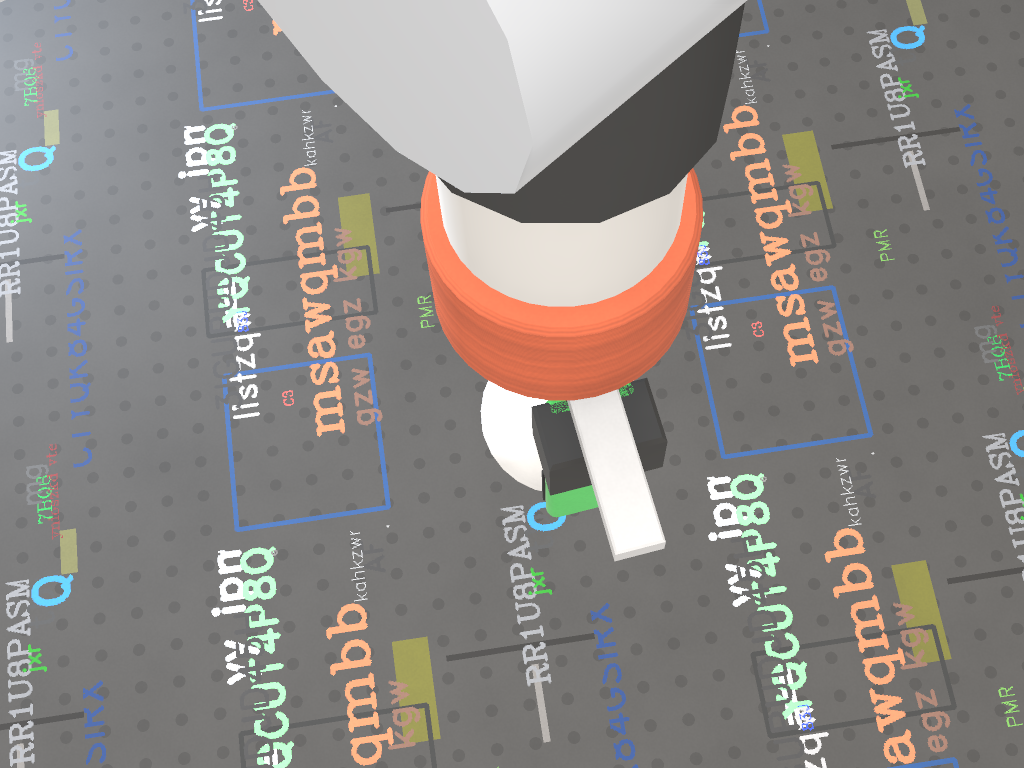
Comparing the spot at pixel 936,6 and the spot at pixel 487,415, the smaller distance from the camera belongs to the spot at pixel 487,415.
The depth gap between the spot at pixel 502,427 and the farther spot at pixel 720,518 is 12.3 centimeters.
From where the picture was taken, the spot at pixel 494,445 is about 39.9 centimeters away.
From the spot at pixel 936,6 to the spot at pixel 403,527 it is 30.1 centimeters.
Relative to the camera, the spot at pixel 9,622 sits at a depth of 50.7 centimeters.
